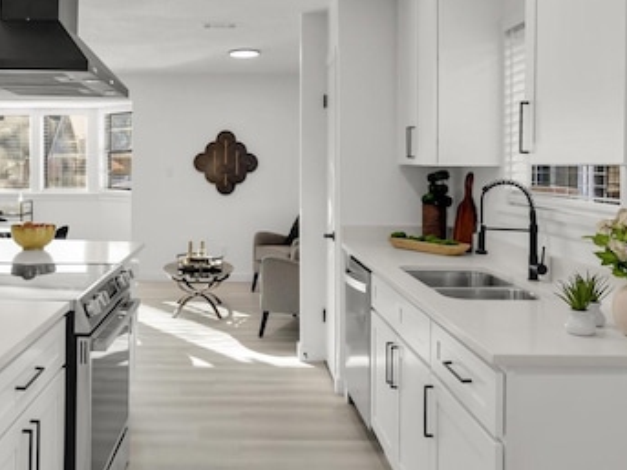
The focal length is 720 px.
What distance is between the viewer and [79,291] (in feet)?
8.16

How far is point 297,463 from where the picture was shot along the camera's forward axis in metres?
3.40

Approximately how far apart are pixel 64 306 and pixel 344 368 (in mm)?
2230

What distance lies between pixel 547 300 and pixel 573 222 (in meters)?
0.51

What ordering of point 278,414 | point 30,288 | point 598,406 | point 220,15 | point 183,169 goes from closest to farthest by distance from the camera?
1. point 598,406
2. point 30,288
3. point 278,414
4. point 220,15
5. point 183,169

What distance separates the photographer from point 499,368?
189cm

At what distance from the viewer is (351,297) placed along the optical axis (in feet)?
12.9

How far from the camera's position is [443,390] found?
2368mm

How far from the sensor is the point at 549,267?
3104 mm

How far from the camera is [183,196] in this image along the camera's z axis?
8.21 meters

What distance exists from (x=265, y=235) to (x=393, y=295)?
465 cm

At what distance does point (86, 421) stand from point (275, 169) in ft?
19.8

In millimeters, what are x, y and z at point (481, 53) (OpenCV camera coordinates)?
(811, -885, 3537)

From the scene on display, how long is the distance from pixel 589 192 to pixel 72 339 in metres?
2.04

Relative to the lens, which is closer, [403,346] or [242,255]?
[403,346]

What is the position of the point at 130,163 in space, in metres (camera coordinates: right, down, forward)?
(-2.24, -0.87, 8.58)

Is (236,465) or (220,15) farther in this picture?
(220,15)

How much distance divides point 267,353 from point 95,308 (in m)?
2.78

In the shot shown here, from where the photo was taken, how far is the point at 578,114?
2096 millimetres

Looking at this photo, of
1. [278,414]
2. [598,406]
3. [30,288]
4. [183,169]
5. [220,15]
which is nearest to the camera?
[598,406]

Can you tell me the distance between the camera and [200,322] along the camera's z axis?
609 cm

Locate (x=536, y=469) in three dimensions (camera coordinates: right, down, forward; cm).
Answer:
(53, 56, 189)

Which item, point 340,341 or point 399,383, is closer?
point 399,383
